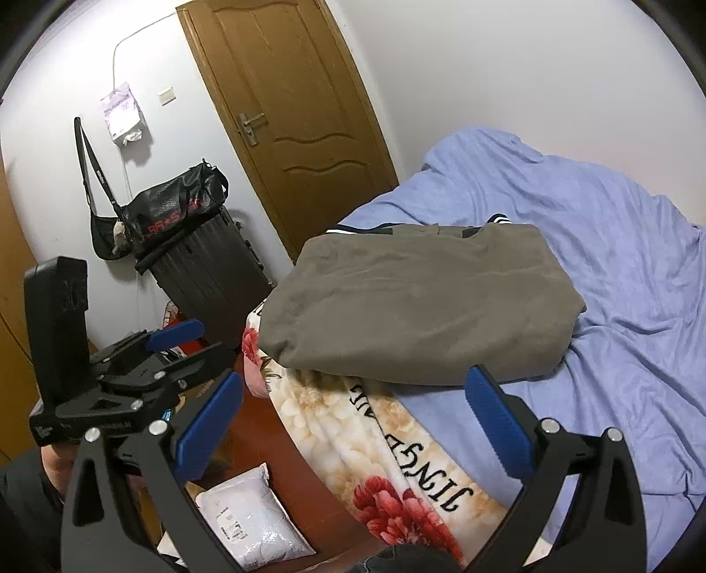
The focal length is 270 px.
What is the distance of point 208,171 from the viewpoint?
937mm

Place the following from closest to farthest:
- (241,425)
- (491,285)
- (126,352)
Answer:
(126,352) → (491,285) → (241,425)

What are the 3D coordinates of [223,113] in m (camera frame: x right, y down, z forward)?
(-0.675, -0.941, 1.045)

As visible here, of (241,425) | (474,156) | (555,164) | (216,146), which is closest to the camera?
(555,164)

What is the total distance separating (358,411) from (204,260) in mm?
992

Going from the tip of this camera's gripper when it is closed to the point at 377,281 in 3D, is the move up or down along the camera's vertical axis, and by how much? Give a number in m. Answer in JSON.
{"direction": "up", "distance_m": 0.056}

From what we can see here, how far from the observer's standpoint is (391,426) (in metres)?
0.361

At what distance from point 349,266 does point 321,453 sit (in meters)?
0.325

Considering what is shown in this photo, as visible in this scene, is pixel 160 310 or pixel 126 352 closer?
pixel 126 352

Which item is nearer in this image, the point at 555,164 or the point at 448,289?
the point at 448,289

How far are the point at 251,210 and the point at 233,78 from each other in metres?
0.784

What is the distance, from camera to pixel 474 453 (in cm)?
26.3

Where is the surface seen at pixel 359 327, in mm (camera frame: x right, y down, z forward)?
(7, 43, 359)

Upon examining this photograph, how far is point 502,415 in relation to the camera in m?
0.077

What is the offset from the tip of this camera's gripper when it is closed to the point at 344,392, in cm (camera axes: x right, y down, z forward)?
(-1.8, 12.8, 30.5)

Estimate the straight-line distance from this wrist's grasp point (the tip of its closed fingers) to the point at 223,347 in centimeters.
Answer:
7.6

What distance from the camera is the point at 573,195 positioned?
44.2 cm

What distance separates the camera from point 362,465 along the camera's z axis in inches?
12.82

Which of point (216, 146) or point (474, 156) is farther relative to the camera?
point (216, 146)

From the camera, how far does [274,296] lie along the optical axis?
1.587 ft

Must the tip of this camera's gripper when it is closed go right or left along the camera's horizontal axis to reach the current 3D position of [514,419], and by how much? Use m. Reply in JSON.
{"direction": "right", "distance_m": 0.052}

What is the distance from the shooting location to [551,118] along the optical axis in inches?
25.97

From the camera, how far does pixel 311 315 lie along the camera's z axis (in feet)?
1.341

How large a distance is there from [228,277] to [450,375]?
1.104m

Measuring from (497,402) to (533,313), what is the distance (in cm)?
23.7

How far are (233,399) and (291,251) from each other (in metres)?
1.523

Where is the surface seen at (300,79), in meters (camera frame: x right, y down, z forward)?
(-0.304, -1.218, 1.146)
